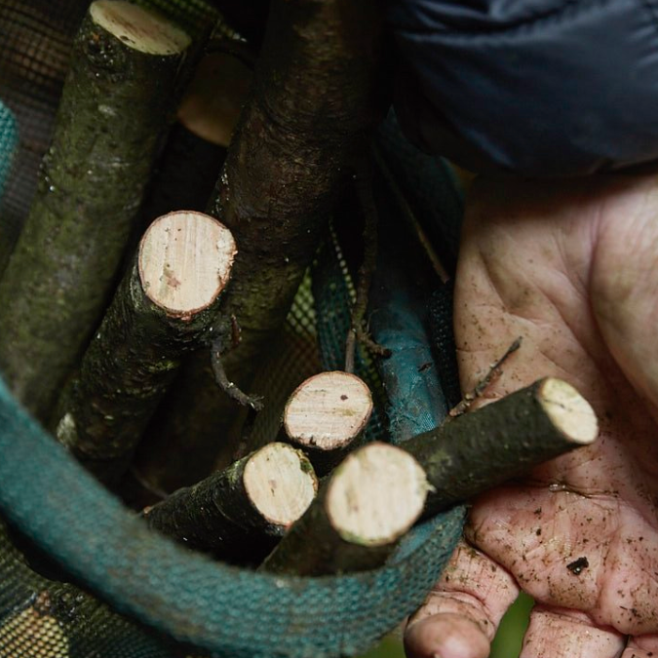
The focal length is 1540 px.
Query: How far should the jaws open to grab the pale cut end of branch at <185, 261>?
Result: Approx. 24mm.
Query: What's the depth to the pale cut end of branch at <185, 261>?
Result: Approx. 348mm.
